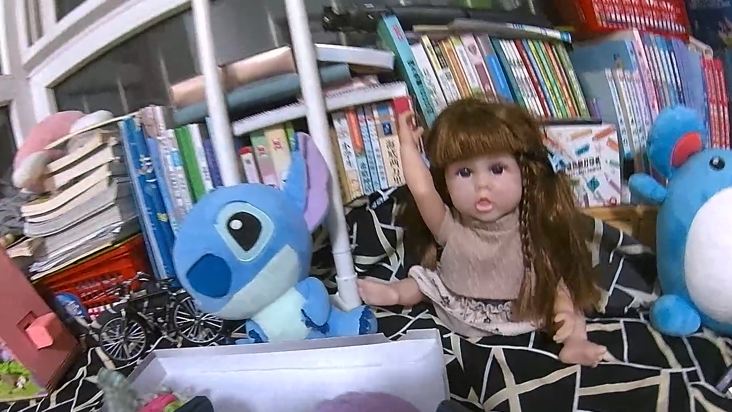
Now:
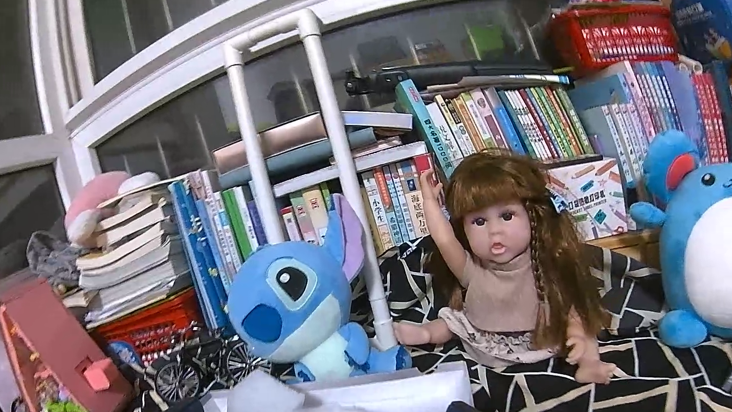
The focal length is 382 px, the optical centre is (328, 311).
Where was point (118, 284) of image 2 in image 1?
[63, 231]
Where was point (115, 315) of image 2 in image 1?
[59, 264]
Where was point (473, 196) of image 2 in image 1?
[460, 143]
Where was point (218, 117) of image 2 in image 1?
[185, 55]
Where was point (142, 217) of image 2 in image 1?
[91, 158]
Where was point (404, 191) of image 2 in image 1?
[378, 135]
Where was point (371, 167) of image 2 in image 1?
[343, 106]
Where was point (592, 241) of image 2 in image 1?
[583, 209]
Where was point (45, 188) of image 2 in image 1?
[1, 133]
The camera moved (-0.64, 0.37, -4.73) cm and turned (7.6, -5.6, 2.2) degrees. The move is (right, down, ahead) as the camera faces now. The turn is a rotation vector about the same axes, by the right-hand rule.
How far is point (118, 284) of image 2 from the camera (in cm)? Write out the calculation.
In image 1: (63, 231)
Lens distortion: too large to triangulate
Depth: about 52.3 cm
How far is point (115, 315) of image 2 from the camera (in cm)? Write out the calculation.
In image 1: (59, 264)
Lens distortion: too large to triangulate
Depth: about 52.7 cm
